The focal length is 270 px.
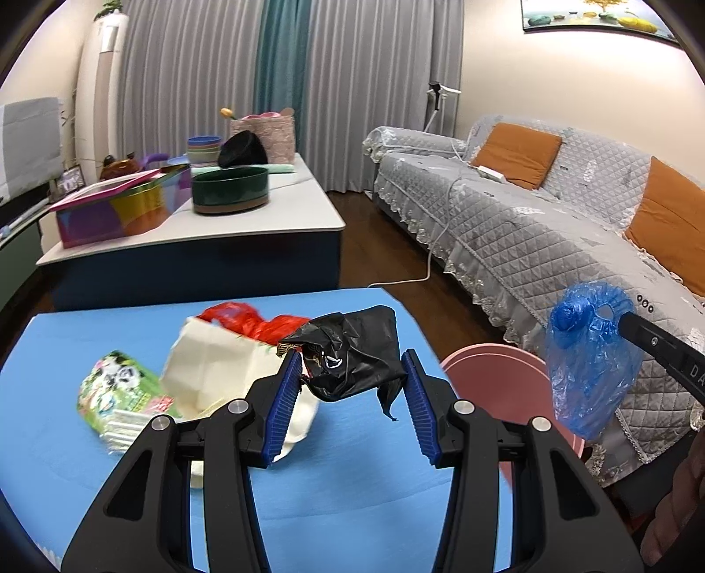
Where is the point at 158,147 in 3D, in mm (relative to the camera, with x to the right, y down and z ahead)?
(-1522, -1092, 1510)

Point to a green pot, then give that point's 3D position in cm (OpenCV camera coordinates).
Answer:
(230, 190), at (-18.8, -14.9, 36.8)

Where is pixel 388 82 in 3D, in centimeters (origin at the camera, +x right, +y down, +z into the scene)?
(28.4, -165.0, 171.6)

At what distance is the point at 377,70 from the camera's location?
64.63 inches

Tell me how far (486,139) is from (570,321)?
165.5 cm

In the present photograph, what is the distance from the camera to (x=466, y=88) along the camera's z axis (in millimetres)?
1699

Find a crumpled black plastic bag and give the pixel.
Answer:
(353,353)

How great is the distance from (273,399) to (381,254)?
3.909 ft

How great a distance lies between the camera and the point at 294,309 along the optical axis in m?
0.359

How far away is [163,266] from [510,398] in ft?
1.916

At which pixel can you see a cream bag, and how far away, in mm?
[212, 366], 188 mm

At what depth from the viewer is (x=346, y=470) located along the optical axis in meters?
0.188

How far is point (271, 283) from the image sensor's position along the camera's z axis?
37.7cm

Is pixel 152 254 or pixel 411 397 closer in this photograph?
pixel 411 397

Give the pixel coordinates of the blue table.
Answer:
[110,322]

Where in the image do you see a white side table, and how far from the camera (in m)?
(247, 217), 0.376 m

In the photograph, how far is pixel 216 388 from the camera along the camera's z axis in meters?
0.188

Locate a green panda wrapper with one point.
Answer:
[119, 388]

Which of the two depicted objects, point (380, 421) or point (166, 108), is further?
point (166, 108)

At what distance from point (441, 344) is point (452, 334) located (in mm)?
67

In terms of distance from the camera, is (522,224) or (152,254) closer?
(152,254)

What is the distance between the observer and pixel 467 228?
83.9 cm

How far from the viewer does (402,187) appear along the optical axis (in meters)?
1.295
